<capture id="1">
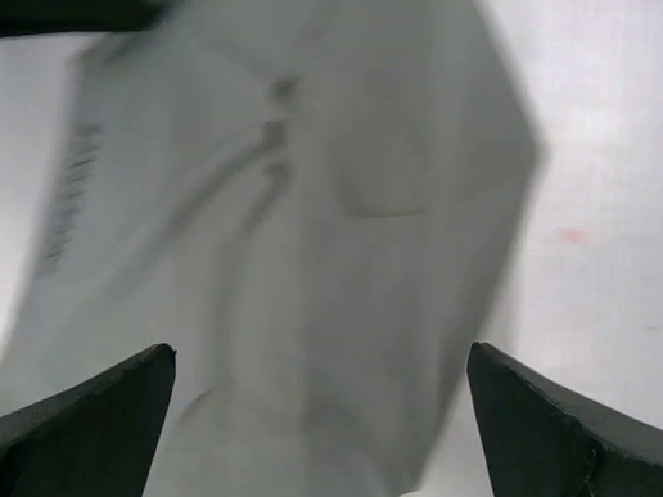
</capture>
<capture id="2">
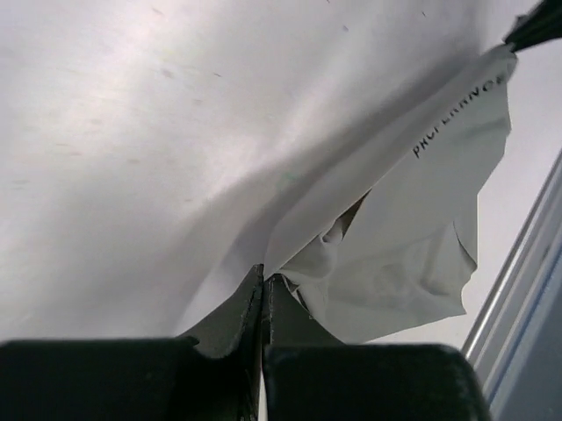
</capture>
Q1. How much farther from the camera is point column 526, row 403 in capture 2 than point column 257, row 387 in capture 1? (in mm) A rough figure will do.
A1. 116 millimeters

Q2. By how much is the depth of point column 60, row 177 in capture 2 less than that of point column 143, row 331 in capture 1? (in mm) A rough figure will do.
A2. 88 millimeters

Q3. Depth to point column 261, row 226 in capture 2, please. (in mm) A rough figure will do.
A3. about 198 millimeters

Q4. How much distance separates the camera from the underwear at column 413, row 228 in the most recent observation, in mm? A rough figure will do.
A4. about 240 millimeters

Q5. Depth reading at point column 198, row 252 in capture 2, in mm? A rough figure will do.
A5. about 184 millimeters

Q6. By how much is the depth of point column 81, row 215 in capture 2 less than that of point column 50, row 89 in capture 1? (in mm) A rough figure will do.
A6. 83 millimeters

